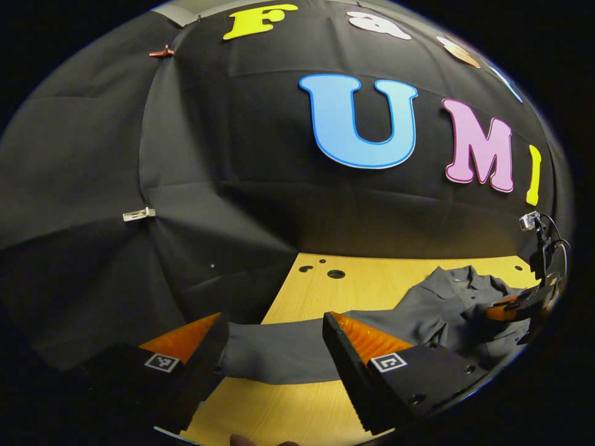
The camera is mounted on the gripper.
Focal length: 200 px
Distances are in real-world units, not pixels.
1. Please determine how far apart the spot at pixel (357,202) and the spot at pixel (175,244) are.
0.538m
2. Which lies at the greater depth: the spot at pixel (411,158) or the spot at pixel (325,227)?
The spot at pixel (325,227)
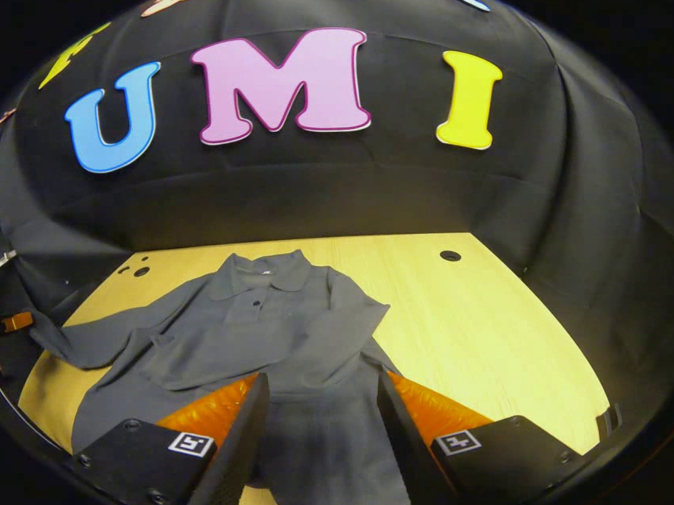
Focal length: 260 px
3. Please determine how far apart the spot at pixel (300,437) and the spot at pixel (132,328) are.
0.393m
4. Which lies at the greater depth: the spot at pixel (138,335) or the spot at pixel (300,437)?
The spot at pixel (138,335)
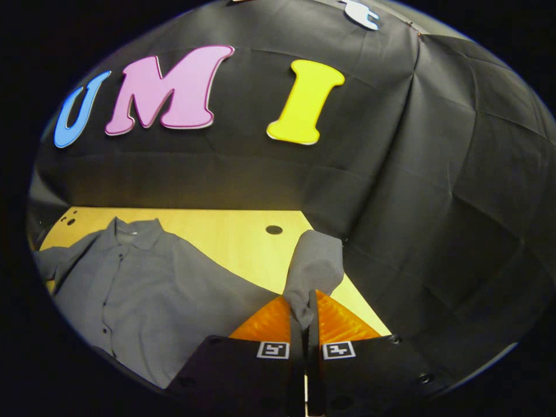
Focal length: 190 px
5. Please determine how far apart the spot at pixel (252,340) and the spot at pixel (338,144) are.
0.577m
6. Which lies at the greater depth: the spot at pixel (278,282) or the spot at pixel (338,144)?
The spot at pixel (338,144)
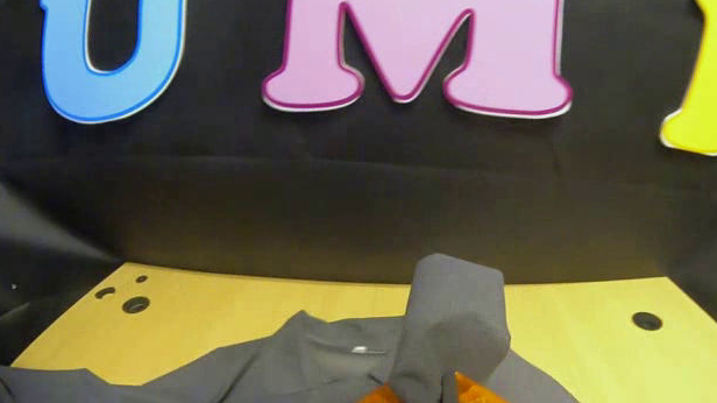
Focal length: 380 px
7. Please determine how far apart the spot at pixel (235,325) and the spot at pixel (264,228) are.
0.166m
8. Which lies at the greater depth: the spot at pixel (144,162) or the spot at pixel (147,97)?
The spot at pixel (144,162)
